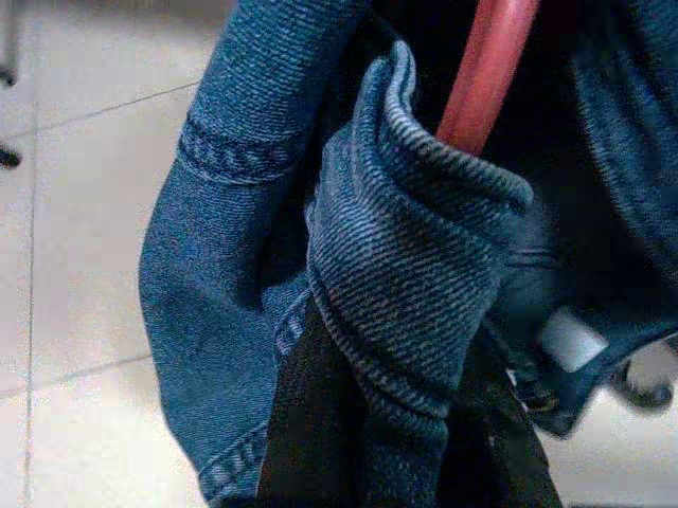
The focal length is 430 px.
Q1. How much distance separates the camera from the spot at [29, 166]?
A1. 0.886m.

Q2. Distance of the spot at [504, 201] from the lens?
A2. 0.055m.

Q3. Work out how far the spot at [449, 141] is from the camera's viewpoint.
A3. 0.065m.

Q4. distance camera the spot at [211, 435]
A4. 0.132m.

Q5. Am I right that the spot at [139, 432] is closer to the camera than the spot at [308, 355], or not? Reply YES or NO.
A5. NO.

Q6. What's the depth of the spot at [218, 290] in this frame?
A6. 0.114m.

